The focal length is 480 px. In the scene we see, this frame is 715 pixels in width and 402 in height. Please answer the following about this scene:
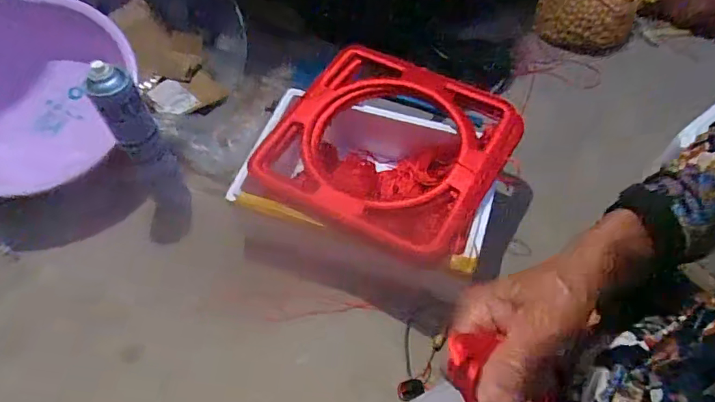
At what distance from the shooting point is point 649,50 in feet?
3.60

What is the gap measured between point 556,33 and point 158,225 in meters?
0.95

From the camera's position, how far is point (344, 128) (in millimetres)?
873

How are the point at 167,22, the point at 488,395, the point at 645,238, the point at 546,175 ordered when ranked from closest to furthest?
the point at 488,395 < the point at 645,238 < the point at 546,175 < the point at 167,22

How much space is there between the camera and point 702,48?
1078 mm

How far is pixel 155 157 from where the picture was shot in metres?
0.91

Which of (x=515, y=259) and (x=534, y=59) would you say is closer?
(x=515, y=259)

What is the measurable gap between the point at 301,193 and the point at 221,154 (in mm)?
248

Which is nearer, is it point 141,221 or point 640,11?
point 141,221

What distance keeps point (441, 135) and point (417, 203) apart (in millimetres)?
174

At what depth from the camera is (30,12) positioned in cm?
90.2

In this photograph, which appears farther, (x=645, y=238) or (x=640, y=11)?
(x=640, y=11)

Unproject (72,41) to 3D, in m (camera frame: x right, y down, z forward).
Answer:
(-0.564, -0.315, 0.955)

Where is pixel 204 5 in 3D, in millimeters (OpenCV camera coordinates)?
(-353, -453, 1118)

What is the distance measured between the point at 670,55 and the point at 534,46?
0.983 ft

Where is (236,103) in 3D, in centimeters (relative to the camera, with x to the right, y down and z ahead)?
(-24.6, -19.8, 98.1)

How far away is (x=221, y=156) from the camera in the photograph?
907mm

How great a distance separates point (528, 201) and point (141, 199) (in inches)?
28.62

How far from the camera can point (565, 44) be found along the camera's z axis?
1.11 meters

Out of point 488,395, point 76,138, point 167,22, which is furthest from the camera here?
point 167,22

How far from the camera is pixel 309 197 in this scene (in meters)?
0.74

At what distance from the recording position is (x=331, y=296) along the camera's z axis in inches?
32.77

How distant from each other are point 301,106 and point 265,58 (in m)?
0.39
